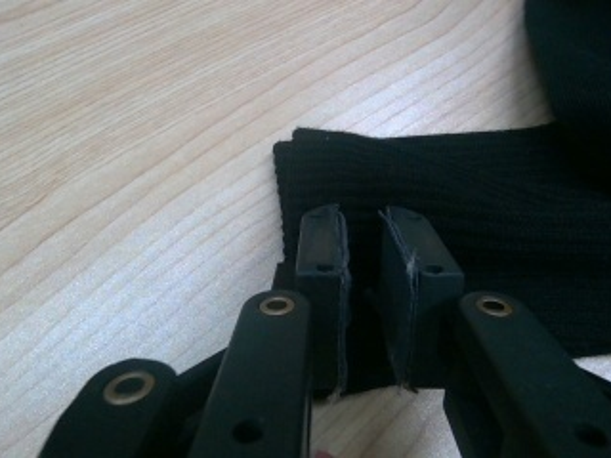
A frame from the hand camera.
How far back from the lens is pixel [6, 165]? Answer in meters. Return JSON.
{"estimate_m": 0.143}
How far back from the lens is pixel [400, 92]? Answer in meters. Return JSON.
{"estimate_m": 0.148}
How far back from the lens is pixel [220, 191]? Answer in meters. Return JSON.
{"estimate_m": 0.134}
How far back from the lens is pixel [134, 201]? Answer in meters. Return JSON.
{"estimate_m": 0.134}
